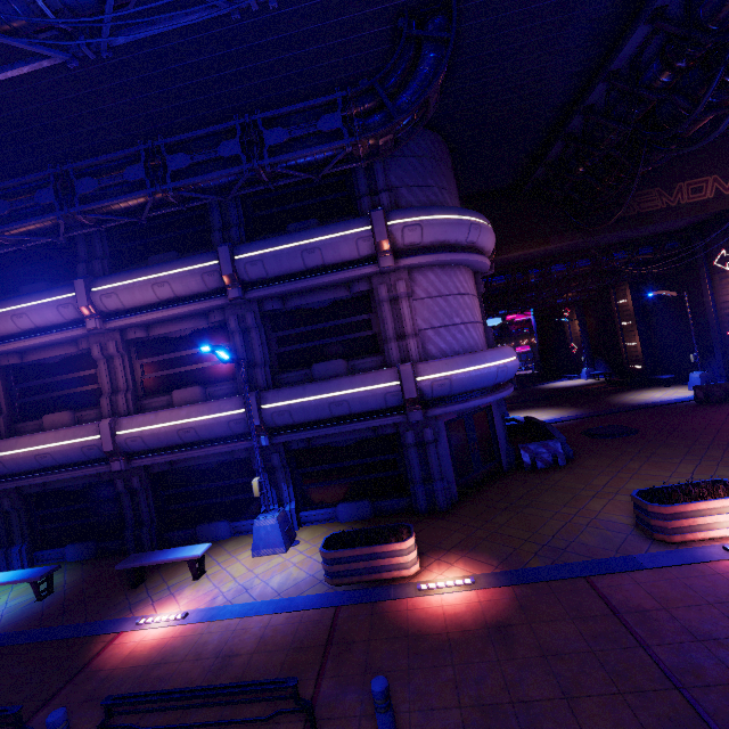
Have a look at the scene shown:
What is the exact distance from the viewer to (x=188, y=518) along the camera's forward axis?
12.9m

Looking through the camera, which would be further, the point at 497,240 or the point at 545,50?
the point at 497,240

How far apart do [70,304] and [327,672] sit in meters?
12.8

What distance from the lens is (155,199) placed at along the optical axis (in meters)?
9.47

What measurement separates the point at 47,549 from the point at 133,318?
926 cm

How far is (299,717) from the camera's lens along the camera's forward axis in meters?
5.31

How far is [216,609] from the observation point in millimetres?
8305

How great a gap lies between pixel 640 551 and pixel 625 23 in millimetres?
13375

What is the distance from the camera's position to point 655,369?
26.6m

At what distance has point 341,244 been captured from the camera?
1094 centimetres

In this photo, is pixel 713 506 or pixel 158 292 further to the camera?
pixel 158 292

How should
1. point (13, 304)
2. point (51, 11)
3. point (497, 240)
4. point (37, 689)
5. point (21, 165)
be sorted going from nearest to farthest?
point (51, 11), point (37, 689), point (21, 165), point (13, 304), point (497, 240)

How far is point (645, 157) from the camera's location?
13.6 m

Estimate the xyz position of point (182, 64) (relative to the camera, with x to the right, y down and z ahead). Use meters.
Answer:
(-4.31, -7.12, 8.64)

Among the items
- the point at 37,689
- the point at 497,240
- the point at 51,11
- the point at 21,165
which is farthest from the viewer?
the point at 497,240

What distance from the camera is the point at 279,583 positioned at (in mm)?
8945

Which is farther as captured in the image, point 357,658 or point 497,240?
point 497,240

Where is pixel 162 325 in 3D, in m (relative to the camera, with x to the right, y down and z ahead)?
(-7.07, -1.37, 12.74)

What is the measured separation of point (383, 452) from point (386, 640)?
601cm

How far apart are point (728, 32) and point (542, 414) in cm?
1792

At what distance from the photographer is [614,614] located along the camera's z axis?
6.11 meters

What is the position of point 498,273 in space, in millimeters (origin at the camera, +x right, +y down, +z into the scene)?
(8480, -5737, 23094)

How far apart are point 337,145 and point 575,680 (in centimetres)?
1071
